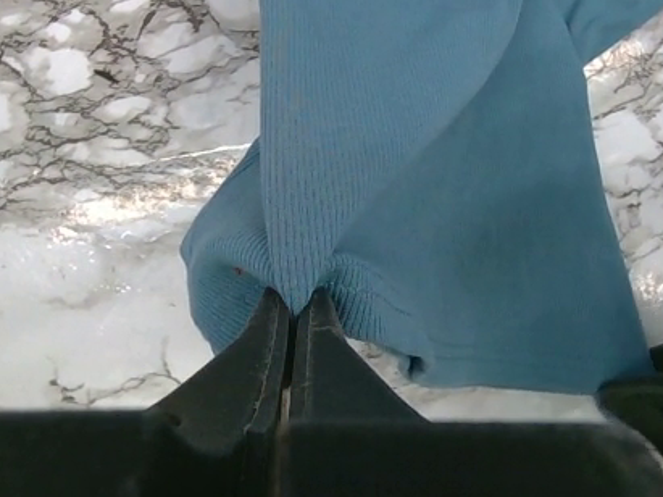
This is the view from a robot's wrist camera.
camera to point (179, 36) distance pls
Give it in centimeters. Close to 28.9 centimeters.
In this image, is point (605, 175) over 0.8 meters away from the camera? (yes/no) no
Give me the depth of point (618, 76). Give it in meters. Somewhere near 0.304 meters.
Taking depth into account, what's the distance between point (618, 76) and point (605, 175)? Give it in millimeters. Around 48 millimeters.
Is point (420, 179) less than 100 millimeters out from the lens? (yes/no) no
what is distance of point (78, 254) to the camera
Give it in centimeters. Close to 29.3 centimeters.
